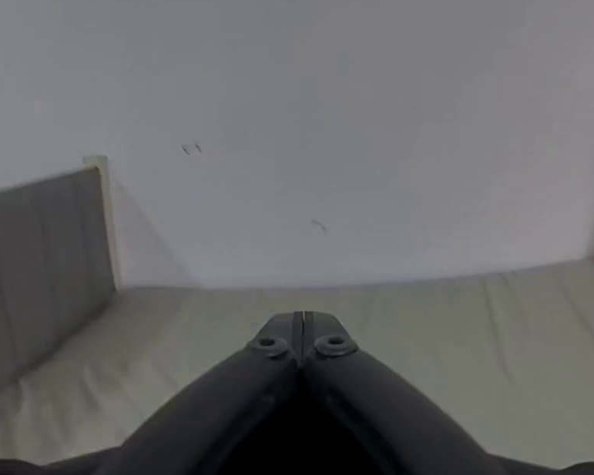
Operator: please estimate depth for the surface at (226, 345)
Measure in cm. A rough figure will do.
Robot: Around 90cm
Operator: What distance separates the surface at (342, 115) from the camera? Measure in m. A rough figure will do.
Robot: Around 1.07m
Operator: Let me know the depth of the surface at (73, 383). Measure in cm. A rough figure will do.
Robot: Around 74cm
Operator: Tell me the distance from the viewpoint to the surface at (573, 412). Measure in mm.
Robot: Around 567mm
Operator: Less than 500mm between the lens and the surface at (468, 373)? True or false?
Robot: False
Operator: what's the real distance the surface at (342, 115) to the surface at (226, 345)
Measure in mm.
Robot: Around 619mm
